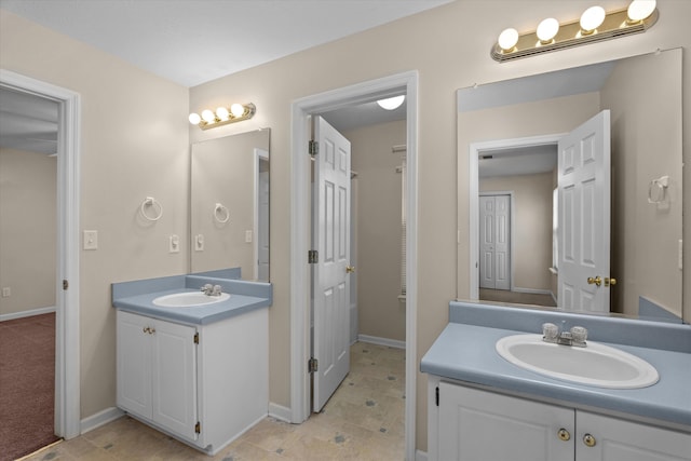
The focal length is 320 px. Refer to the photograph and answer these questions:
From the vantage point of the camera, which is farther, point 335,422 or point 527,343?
point 335,422

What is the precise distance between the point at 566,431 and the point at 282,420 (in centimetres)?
172

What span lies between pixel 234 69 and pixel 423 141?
1529mm

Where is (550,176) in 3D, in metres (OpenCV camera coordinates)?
(0.96, -0.25, 1.50)

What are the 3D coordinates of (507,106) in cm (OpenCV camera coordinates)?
(78, -59, 154)

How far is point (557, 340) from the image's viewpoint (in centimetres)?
129

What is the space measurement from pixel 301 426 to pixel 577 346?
5.41ft

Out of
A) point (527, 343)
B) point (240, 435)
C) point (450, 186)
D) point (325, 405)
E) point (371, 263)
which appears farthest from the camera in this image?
point (371, 263)

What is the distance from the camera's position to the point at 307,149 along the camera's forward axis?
2.15 m

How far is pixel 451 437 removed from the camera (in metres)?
1.11

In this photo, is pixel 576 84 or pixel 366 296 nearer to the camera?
pixel 576 84

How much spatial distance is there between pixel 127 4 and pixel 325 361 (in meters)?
2.44

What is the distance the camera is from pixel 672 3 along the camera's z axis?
48.6 inches

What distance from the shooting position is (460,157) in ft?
5.33

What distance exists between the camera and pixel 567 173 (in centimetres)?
146

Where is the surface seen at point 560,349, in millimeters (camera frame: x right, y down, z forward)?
(862, 475, 1284)

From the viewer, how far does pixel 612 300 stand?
4.42ft

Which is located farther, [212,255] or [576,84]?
[212,255]

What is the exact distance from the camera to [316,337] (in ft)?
7.25

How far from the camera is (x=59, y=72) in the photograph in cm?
190

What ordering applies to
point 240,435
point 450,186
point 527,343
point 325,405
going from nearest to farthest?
point 527,343
point 450,186
point 240,435
point 325,405

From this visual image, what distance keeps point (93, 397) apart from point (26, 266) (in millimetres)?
4050

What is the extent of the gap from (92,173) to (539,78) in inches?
101
